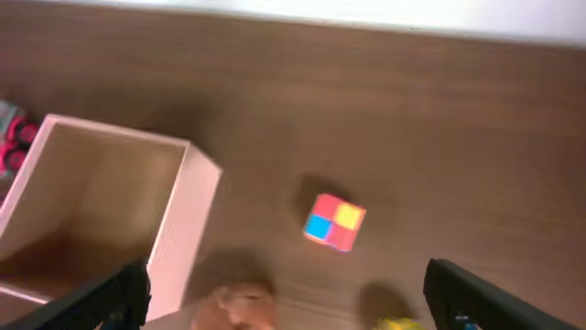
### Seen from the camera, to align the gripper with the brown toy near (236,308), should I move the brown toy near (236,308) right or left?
right

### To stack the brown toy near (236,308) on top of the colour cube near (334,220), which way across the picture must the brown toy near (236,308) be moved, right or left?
right

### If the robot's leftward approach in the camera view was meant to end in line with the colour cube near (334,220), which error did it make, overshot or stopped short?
overshot

